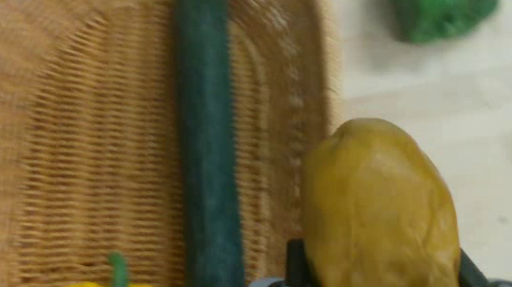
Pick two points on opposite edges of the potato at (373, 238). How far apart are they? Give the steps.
Real size: about 4.1 cm
Endpoints: (303, 238), (458, 238)
Size in the image = 458 - 303 = 155 px
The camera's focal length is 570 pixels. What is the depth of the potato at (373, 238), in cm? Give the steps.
Depth = focal length * real size / size in the image = 570 * 4.1 / 155 = 15.1 cm
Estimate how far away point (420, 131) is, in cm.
38.8
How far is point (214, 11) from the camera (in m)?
0.374
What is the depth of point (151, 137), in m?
0.393
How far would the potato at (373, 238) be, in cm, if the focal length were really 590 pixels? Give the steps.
Depth = focal length * real size / size in the image = 590 * 4.1 / 155 = 15.6 cm
